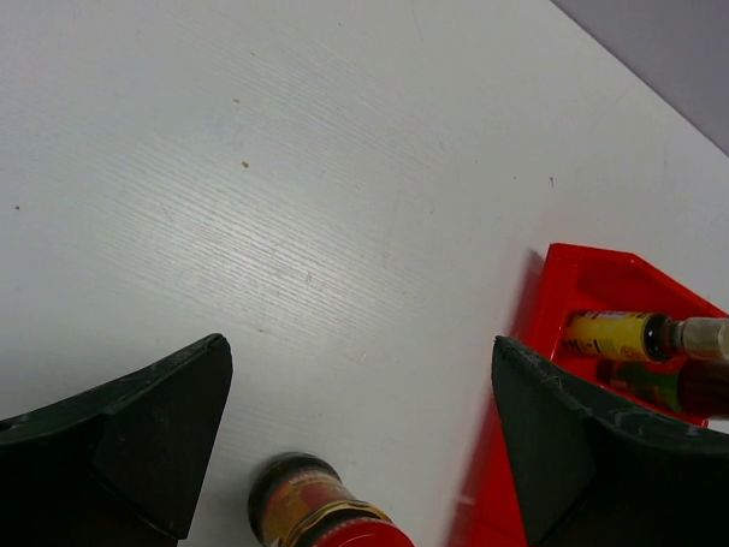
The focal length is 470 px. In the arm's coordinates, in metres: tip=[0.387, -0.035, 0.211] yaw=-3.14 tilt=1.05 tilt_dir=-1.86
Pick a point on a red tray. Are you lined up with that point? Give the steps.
Red tray: at (594, 279)
Spot straight below the gripper: (242, 340)
Offset right in the image ≈ 0.304 m
Offset up in the image ≈ 0.056 m
Image right, in the arm's axes = (cos(yaw), sin(yaw)) = (cos(-3.14), sin(-3.14)) = (-1.000, -0.002)
Image up, in the arm's axes = (-sin(yaw), cos(yaw)) = (0.002, -1.000)
Move = offset right × image right + offset up × image up = 0.304 × (-1.000, -0.002) + 0.056 × (0.002, -1.000) = (-0.304, -0.057) m
Target = tip + move = (0.387, -0.035) + (-0.304, -0.057) = (0.083, -0.092) m
Distance to move = √((-0.304)² + (-0.057)²) = 0.309 m
Lined up (within 0.02 m)? 0.309 ≥ 0.02, so no
